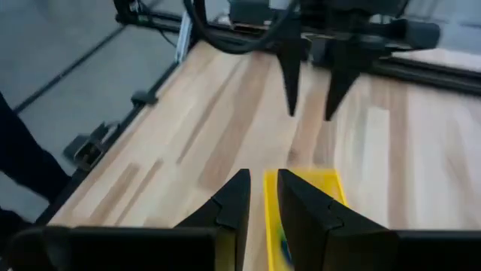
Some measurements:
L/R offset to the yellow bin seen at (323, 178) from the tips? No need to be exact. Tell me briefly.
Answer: Estimate: 13 cm to the right.
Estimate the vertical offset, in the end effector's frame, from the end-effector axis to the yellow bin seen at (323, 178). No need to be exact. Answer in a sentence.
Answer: Go 16 cm down.
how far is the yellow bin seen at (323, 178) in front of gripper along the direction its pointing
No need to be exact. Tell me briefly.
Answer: 27 cm ahead.
